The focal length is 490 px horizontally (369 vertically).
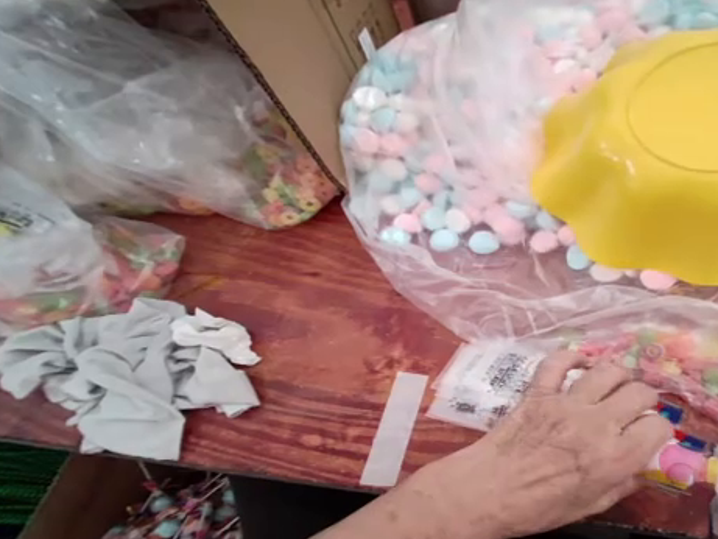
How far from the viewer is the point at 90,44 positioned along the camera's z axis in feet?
1.354

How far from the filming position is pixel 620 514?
0.249m

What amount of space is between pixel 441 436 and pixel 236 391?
15.7 cm

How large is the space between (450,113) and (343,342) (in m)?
0.254

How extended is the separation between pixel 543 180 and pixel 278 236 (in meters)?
0.263

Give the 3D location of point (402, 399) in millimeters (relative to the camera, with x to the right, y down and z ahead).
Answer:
(31, 125, 356)

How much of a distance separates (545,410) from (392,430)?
0.468ft

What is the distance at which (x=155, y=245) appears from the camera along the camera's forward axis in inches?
20.12

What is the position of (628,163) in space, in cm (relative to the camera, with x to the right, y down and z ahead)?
(16.5, -9.0, 28.2)

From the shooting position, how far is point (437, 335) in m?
0.383

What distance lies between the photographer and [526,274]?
38.5cm

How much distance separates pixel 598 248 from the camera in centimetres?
33.3

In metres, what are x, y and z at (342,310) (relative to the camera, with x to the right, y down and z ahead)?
(-0.011, 0.046, 0.430)

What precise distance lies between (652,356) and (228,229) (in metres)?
0.416

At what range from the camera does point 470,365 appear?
0.349 metres

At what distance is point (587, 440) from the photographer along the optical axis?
204mm

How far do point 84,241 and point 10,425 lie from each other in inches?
7.96

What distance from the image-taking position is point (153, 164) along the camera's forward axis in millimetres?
432
